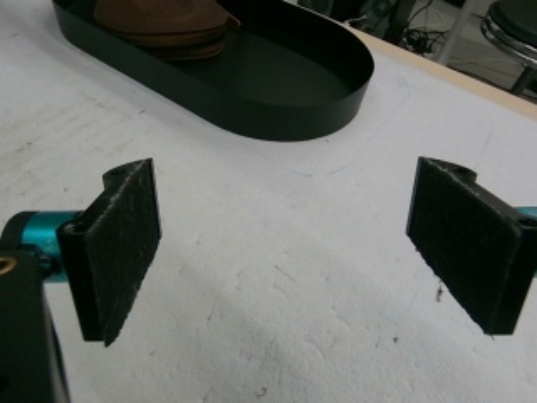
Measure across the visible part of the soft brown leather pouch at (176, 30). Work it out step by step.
Real span ~ 9.2 cm
Edges: (111, 30), (225, 30)
Apparent span = 225 - 111 = 114 px
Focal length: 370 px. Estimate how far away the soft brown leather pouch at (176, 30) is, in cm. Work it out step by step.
Distance from the camera = focal length * real span / apparent span = 370 * 9.2 / 114 = 29.9 cm
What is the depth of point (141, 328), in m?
0.16
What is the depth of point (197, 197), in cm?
21.2
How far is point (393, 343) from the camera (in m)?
0.17
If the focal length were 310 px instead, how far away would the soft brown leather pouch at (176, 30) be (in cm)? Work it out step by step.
Distance from the camera = focal length * real span / apparent span = 310 * 9.2 / 114 = 25.0 cm
